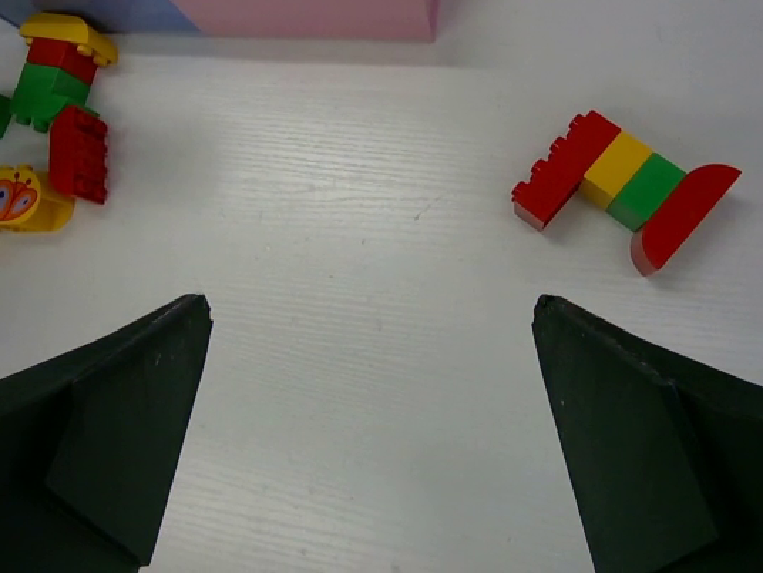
Operator: i need the depth for the red lego at (77,131)
Robot: It's 0.376 m away.
Operator: Compute the real length of the red lego at (77,131).
Robot: It's about 0.060 m long.
